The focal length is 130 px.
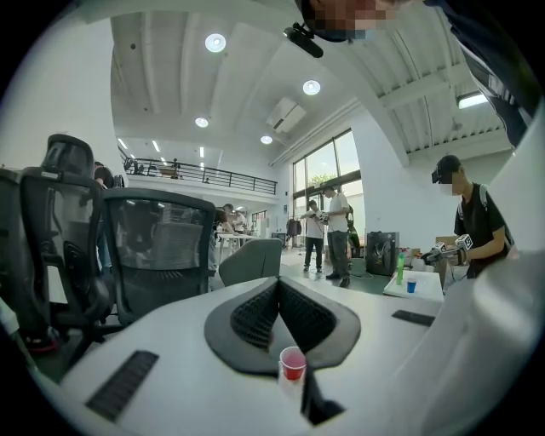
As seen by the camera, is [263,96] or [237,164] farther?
[237,164]

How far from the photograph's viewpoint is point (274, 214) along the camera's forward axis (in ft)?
17.623

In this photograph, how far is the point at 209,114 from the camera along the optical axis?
331.9 centimetres

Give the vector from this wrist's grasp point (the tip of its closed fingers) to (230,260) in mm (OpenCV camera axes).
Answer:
(-222, 180, 512)

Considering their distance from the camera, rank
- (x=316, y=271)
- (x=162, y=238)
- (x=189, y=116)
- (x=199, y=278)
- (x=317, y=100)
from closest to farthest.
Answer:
(x=162, y=238)
(x=199, y=278)
(x=316, y=271)
(x=317, y=100)
(x=189, y=116)

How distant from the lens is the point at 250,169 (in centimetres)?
494.3

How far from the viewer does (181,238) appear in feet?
1.483

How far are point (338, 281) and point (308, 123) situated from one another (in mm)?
4433

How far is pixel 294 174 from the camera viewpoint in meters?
5.089

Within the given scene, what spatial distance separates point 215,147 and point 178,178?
5.487 ft

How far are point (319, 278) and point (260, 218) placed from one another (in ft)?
13.093

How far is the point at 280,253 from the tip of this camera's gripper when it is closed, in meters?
0.729

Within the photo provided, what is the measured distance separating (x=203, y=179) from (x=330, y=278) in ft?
15.247

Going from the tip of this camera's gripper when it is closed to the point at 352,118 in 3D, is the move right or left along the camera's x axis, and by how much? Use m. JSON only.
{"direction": "right", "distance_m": 2.164}

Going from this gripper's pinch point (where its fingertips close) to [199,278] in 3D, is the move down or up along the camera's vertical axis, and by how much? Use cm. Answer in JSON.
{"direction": "down", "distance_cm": 25.4}

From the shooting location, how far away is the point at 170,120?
3.033 metres

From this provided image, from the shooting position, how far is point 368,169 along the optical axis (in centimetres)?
245.2

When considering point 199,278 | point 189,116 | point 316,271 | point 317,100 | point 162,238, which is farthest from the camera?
point 189,116

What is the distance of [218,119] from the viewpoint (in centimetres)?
357.8

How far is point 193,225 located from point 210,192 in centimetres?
419.1

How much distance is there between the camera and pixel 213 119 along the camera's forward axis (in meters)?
3.543

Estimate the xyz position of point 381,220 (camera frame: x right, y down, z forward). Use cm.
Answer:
(228.7, 13.0, 222.7)

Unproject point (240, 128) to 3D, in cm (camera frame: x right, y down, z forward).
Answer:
(-112.3, -309.4, 400.8)

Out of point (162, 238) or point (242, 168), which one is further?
point (242, 168)

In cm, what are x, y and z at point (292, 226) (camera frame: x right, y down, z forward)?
(71.0, 42.3, 442.5)

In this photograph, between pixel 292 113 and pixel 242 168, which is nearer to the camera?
pixel 292 113

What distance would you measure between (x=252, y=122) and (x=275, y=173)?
7.526 ft
